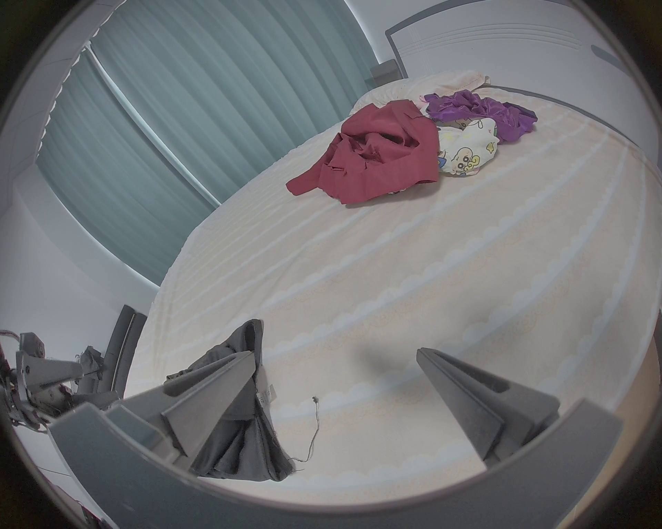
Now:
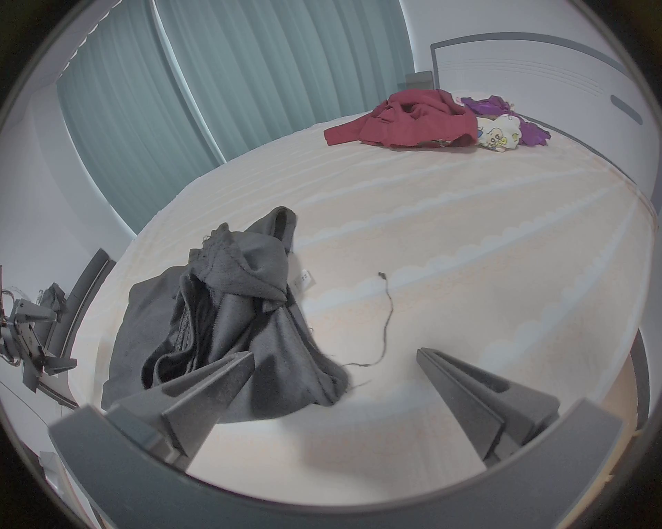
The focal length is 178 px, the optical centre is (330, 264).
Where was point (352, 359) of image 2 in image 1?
[295, 455]
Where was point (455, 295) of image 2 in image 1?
[363, 424]
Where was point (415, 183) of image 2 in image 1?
[360, 274]
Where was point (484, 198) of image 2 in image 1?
[430, 291]
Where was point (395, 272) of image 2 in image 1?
[325, 396]
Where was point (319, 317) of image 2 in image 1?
[279, 424]
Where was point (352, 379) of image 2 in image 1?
[295, 466]
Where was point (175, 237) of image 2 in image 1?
[184, 316]
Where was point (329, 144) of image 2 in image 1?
[295, 194]
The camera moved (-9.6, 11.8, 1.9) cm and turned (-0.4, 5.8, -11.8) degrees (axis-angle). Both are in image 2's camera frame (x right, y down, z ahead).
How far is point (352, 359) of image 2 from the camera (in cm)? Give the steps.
Match in image 1: (295, 455)
Lens distortion: too large to triangulate
Estimated depth ~ 9.7 cm
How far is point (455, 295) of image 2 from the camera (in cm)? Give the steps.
Match in image 1: (363, 424)
Lens distortion: too large to triangulate
Estimated depth ~ 10.4 cm
